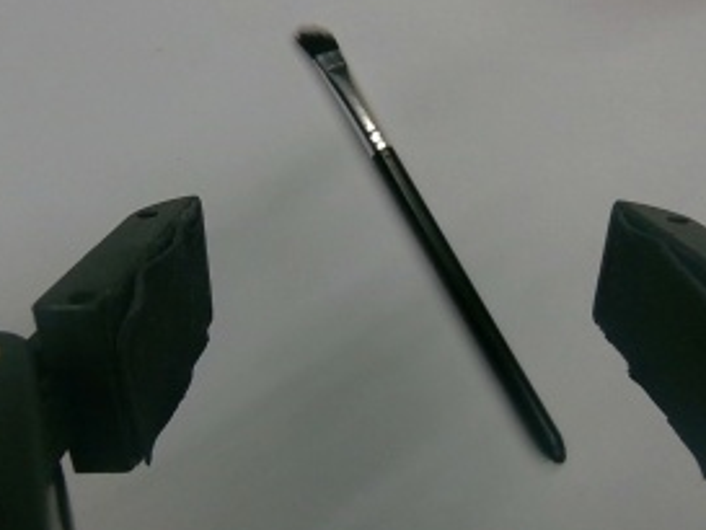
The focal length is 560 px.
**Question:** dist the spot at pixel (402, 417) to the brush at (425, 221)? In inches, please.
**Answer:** about 2.3 in

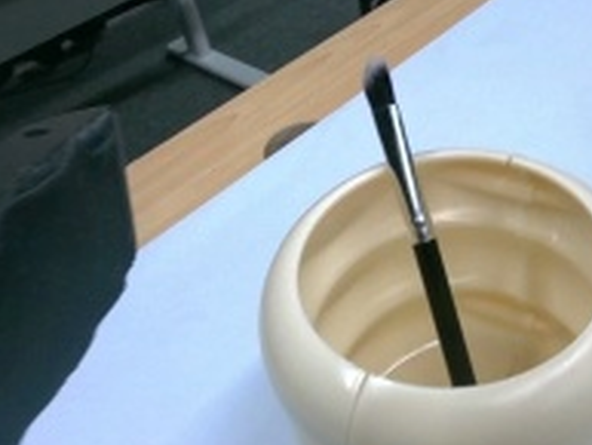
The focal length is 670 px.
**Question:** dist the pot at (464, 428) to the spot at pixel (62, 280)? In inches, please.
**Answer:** about 3.7 in

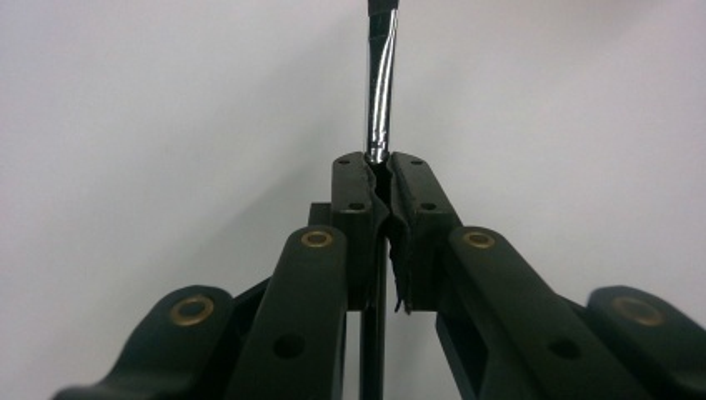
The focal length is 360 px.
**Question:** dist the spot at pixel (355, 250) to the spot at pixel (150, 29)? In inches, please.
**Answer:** about 5.5 in

